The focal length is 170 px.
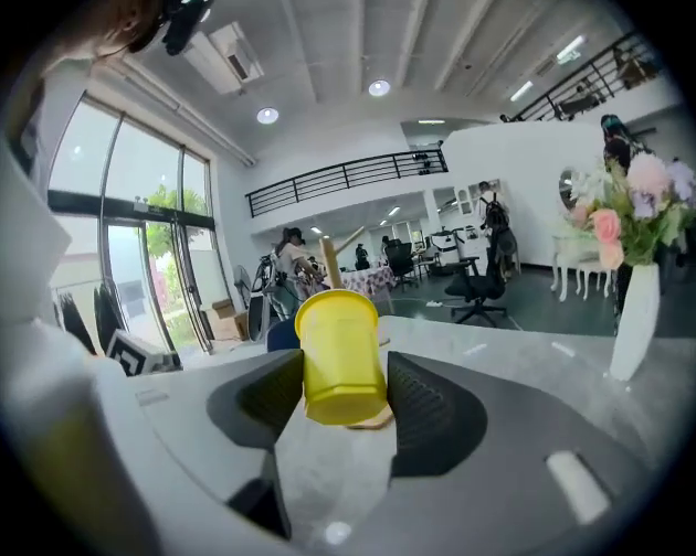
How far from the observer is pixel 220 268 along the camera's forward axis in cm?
349.7

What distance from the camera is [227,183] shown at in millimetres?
3572

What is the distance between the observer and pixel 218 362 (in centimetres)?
199.0

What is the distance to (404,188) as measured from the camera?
4110 millimetres

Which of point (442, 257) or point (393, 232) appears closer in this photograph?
point (442, 257)

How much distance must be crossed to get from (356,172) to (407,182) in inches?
57.67

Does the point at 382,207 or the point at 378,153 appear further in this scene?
the point at 382,207

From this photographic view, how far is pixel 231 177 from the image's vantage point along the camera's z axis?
373.8 centimetres

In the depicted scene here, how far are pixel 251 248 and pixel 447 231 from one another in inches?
209.01

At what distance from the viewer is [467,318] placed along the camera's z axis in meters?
1.567

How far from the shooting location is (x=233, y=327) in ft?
8.771

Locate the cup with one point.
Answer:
[339,354]

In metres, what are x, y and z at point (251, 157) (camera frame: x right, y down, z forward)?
(-3.012, -3.728, 4.035)

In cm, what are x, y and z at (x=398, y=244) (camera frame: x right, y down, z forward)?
(118.2, -78.9, 378.7)

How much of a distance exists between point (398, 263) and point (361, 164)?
3066mm

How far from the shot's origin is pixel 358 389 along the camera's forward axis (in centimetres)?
6.9

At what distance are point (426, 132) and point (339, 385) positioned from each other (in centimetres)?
819.9
